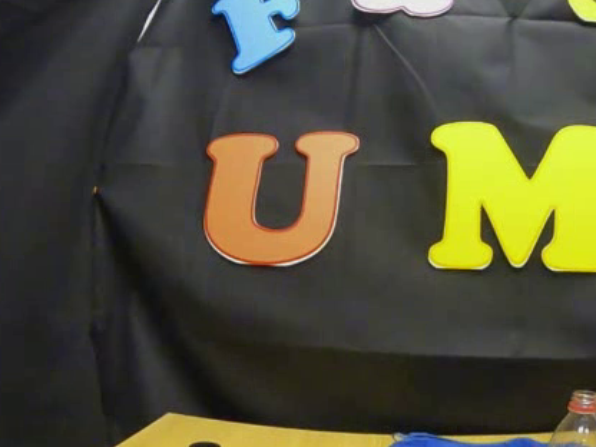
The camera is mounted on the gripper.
3D distance between the point at [184, 49] and the point at [536, 285]: 38.5 inches
the point at [337, 58] distance from the point at [39, 414]: 39.5 inches
proximity winner the point at [39, 414] vs the point at [184, 49]: The point at [39, 414]
the point at [536, 285] z distance from camera: 26.4 inches
line length the point at [350, 294] to the point at [558, 182]: 16.7 inches
